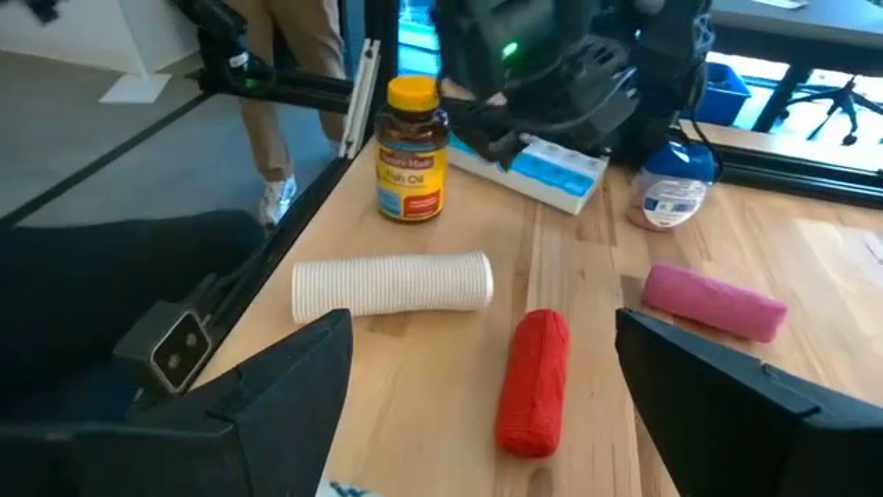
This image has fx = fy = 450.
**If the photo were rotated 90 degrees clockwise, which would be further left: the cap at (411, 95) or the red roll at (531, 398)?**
The red roll.

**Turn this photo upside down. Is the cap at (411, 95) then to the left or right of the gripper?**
Right.

